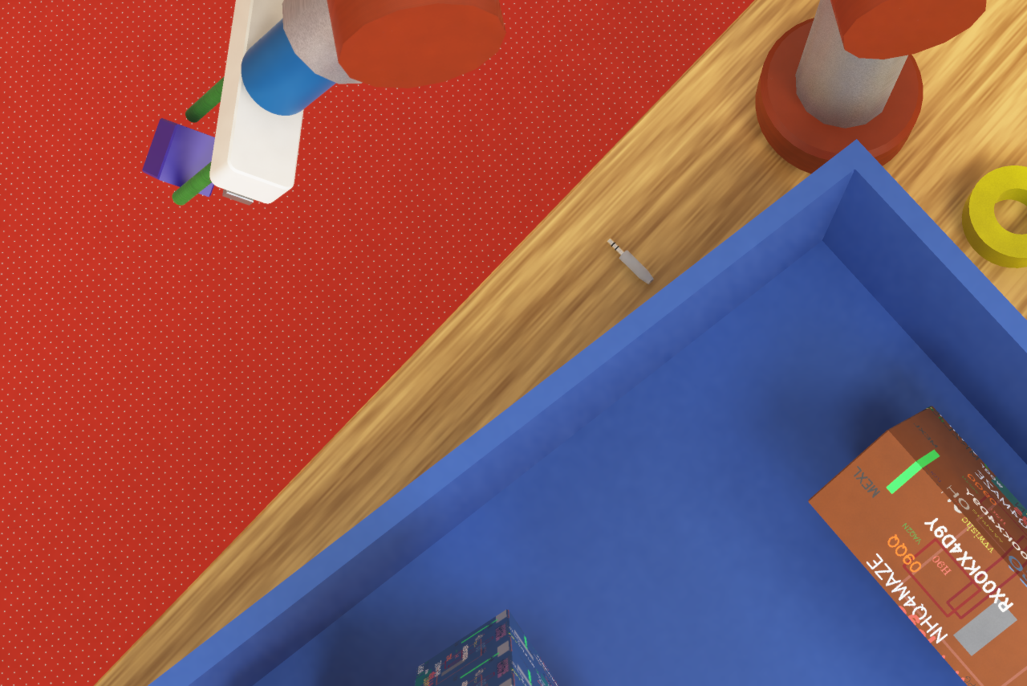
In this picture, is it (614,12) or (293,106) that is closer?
(293,106)

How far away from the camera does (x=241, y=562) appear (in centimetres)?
104.9

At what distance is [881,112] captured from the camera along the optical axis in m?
1.098

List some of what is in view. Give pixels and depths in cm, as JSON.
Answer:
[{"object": "cube", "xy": [178, 154], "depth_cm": 99.6}]

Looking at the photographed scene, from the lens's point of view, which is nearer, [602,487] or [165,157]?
[165,157]

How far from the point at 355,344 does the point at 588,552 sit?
41.38 inches

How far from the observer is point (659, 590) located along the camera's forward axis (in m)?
1.038

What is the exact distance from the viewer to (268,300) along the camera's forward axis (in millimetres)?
2079

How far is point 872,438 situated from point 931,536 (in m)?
0.133

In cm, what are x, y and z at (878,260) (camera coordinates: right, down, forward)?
(22.7, -5.1, 105.1)

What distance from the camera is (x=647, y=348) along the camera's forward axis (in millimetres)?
1007

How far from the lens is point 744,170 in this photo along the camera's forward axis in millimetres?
1125

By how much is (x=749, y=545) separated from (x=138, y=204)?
1.273 meters

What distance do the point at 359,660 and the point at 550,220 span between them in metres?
0.311

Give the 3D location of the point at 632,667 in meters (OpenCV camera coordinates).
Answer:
(0.072, 0.196, 1.024)

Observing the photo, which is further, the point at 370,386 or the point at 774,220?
the point at 370,386

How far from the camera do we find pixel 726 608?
1.034 meters

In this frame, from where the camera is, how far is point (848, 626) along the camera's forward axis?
3.381 ft
